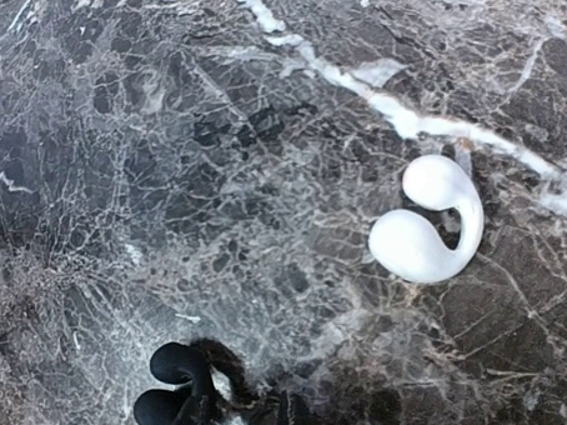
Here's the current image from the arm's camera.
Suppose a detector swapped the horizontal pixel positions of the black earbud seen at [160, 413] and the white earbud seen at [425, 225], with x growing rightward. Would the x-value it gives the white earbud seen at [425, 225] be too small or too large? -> too small
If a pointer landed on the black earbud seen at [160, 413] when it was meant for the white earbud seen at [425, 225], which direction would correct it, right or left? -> right
